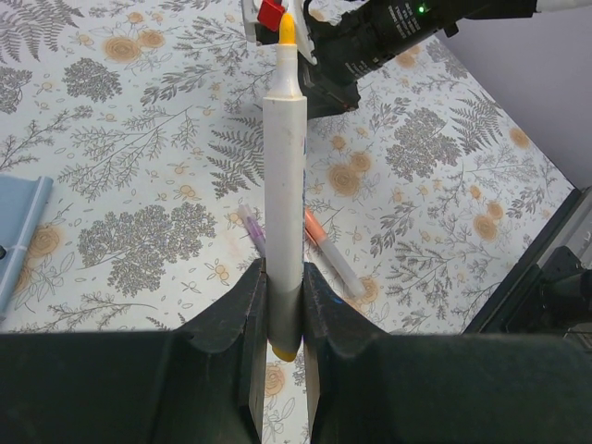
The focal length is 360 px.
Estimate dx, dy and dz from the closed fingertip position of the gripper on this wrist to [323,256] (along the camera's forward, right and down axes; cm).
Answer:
(26.3, 4.0, 1.7)

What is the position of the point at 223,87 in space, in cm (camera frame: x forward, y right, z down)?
(46.0, -8.3, -17.5)

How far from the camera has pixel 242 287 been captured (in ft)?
0.360

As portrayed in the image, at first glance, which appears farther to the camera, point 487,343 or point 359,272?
point 359,272

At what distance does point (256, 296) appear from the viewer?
0.102 m

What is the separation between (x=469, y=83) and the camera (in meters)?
0.626

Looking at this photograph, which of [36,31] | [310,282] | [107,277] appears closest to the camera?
[310,282]

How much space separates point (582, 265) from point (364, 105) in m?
0.405

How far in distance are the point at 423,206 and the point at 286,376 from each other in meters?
0.285

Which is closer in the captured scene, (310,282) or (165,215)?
(310,282)

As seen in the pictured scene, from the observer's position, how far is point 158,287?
0.347 metres

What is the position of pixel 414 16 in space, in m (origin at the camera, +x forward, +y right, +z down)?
(0.303, 0.106, -0.176)

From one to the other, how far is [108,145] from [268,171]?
342 mm

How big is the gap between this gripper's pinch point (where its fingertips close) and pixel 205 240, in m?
0.244

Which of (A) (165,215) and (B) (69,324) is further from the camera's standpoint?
(A) (165,215)

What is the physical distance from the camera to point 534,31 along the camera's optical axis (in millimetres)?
578

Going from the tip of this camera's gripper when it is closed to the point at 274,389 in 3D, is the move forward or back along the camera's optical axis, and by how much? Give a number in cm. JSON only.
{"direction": "forward", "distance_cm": 19.5}

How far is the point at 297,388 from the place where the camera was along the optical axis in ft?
1.151

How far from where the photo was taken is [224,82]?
18.20 inches

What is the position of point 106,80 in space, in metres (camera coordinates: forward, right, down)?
(0.413, -0.209, -0.167)

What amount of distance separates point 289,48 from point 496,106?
0.659 meters

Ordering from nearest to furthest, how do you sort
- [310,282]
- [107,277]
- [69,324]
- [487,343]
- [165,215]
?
[487,343], [310,282], [69,324], [107,277], [165,215]

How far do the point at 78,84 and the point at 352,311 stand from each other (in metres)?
0.435

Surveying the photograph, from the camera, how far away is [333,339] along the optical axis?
7.2 centimetres

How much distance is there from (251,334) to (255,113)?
41.8 centimetres

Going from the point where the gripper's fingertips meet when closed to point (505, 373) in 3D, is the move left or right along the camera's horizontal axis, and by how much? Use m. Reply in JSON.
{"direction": "right", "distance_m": 0.021}

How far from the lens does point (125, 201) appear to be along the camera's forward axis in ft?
1.208
